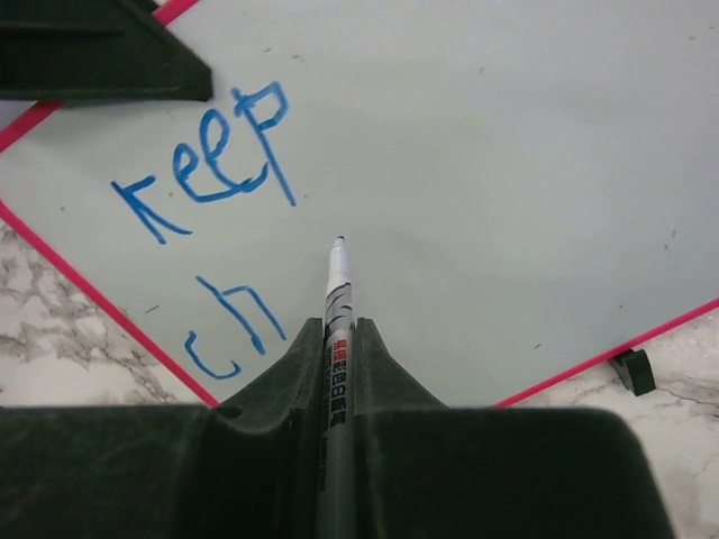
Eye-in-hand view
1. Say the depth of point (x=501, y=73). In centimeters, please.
Seen from the camera, point (x=501, y=73) lies at a depth of 19.3 cm.
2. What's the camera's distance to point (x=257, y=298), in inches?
Along the camera's viewing axis, point (x=257, y=298) is 9.1 in out.
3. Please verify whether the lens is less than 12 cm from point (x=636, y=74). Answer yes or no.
No
